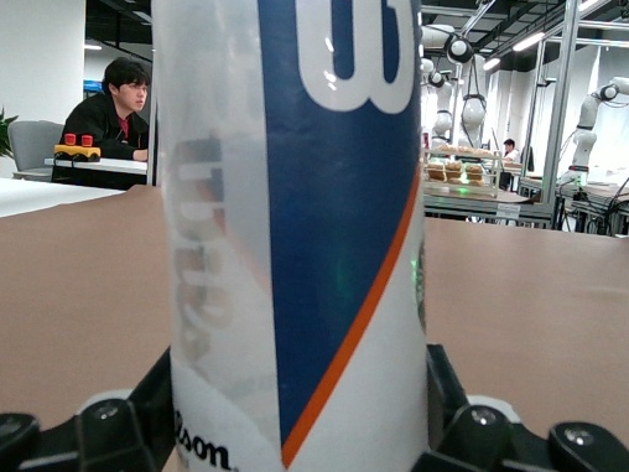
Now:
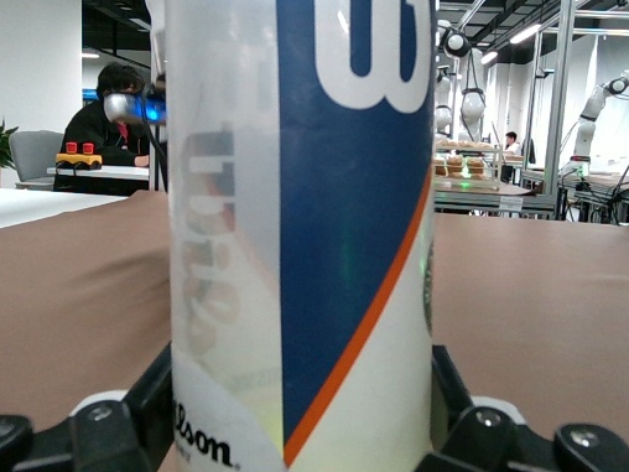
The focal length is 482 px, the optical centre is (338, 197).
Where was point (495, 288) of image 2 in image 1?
[490, 295]
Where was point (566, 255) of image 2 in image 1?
[561, 265]
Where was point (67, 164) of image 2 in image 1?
[65, 155]
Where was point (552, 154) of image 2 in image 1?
[551, 162]
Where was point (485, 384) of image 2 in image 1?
[477, 392]
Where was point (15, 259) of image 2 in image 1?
[11, 250]
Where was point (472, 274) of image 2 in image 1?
[467, 281]
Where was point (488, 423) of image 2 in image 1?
on the gripper
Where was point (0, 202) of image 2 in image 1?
out of view
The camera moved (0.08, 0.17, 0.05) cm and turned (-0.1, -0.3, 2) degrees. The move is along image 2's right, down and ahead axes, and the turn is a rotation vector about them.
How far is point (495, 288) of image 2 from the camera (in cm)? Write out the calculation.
Match in image 1: (490, 295)
Lens distortion: small
Without the rotation = (490, 295) rotated by (0.1, 0.3, -2) degrees = (496, 289)
Shift in x = 496 - 495 = 1 px, too small to triangulate
Depth ~ 55.8 cm
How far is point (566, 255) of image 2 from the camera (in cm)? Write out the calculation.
Match in image 1: (561, 265)
Lens distortion: small
Without the rotation = (561, 265) rotated by (0.1, 0.3, -2) degrees = (566, 256)
Shift in y = 256 - 255 = 1 px, too small to triangulate
Depth ~ 75.4 cm
